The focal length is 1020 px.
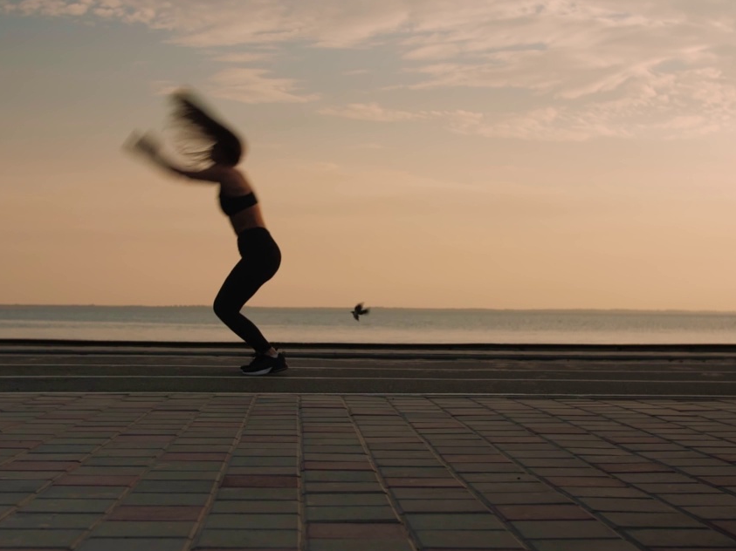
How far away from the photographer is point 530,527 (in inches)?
164

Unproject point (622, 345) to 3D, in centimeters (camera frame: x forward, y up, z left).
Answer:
(2069, -141, -512)

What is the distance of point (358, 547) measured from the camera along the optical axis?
3805 mm

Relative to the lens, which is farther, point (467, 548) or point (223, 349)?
point (223, 349)

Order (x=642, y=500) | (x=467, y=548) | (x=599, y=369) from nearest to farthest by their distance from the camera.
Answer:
(x=467, y=548) < (x=642, y=500) < (x=599, y=369)

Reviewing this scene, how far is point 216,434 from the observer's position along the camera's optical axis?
6783mm

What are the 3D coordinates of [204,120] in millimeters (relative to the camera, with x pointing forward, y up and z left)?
(10597, 1613, 1700)

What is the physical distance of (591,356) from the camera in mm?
17115

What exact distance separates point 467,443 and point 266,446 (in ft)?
4.23

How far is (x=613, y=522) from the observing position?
4.30 m

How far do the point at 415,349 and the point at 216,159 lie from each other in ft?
26.5

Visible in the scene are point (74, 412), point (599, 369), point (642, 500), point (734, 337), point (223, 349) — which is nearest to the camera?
point (642, 500)

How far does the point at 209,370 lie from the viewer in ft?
40.3

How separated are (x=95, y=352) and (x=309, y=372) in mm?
5672

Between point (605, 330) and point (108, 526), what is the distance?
77509 mm

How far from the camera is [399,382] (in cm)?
1096

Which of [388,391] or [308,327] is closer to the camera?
[388,391]

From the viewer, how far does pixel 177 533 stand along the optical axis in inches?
157

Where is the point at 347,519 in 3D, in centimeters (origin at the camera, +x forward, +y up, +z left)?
(428, -102, 9)

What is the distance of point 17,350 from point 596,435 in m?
12.2

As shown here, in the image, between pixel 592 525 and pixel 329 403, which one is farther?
pixel 329 403

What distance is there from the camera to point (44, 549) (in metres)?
3.70

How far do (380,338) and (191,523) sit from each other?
37318 mm
